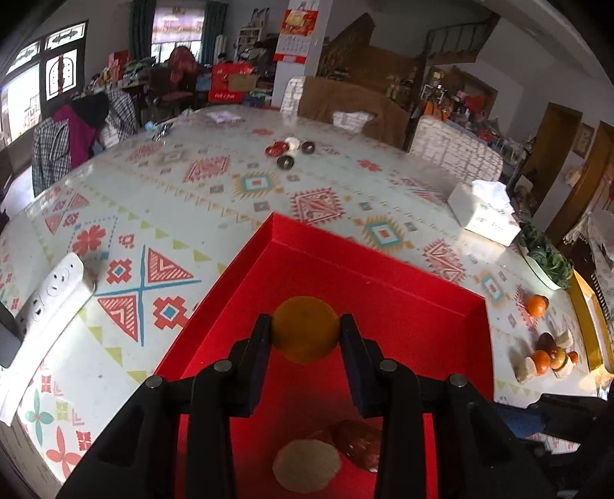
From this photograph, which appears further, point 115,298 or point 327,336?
point 115,298

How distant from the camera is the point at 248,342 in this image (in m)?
0.093

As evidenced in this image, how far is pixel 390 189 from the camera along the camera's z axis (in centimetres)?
37.9

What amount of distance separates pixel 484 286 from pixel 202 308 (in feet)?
1.101

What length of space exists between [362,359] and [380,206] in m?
0.288

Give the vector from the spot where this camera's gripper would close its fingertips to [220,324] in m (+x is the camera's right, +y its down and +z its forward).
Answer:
(-0.065, 0.016, 0.036)

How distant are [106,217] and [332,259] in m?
0.288

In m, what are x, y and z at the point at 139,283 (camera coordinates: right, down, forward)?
(-0.152, 0.023, 0.176)

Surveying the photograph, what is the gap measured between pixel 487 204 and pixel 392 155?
28.3 cm

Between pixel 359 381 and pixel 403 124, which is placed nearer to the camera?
pixel 359 381

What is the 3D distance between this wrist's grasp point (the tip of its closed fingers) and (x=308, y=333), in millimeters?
26

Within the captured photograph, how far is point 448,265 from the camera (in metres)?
0.271

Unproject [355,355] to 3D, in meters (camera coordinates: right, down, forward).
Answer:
(0.019, 0.037, 0.085)

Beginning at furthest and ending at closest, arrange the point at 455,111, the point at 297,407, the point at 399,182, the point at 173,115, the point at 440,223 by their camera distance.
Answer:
1. the point at 173,115
2. the point at 455,111
3. the point at 399,182
4. the point at 440,223
5. the point at 297,407

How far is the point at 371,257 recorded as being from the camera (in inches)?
8.20

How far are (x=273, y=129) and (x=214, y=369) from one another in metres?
0.550

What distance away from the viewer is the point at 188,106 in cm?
249.1

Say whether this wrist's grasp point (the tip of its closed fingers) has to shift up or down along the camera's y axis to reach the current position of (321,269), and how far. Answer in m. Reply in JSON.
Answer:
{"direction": "up", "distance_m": 0.025}

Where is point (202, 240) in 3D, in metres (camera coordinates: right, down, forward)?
(-0.106, -0.019, 0.226)

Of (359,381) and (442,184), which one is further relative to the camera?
(442,184)

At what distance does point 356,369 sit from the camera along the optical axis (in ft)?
0.261

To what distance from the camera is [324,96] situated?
28.16 inches

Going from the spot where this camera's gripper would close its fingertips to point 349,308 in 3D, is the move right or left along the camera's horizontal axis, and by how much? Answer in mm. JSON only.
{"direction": "right", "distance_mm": 38}

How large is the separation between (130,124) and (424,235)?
1.075 m

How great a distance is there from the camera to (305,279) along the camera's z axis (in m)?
0.211

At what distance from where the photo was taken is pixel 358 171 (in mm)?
402

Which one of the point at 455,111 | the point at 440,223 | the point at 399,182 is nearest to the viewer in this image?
the point at 440,223
